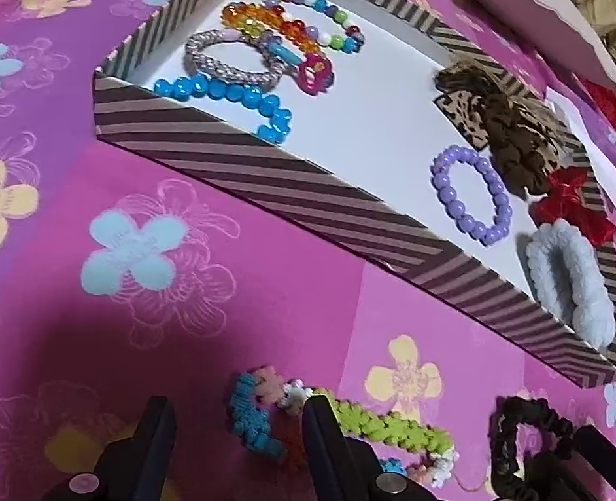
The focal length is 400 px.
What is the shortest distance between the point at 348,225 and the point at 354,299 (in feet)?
0.10

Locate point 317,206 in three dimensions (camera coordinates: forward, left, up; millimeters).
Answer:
(155, -4, 17)

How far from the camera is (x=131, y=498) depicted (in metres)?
0.06

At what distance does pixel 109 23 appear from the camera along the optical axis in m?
0.19

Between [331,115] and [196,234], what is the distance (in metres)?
0.11

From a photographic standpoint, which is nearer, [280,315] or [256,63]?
[280,315]

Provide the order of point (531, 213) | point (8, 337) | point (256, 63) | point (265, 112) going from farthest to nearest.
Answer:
point (531, 213), point (256, 63), point (265, 112), point (8, 337)

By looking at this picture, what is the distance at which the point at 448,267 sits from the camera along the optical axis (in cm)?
16.3

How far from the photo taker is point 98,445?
103 millimetres

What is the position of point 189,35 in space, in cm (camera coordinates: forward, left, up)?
(19.7, 6.0, 12.4)

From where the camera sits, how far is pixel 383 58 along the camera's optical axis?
0.27 metres

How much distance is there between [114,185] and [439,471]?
0.17 m

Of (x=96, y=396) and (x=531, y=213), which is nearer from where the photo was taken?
(x=96, y=396)

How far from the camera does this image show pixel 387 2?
0.27 meters

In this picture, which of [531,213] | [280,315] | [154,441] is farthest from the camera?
[531,213]

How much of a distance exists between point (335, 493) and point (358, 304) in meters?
0.10

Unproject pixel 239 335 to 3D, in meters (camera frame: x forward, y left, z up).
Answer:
(0.140, 0.024, -0.030)

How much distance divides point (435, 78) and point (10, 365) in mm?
324

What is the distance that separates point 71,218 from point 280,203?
0.08 m

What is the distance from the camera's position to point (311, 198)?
0.15m

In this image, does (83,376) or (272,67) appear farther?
(272,67)

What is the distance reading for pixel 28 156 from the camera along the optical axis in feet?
0.44

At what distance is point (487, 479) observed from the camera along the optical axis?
16.0cm
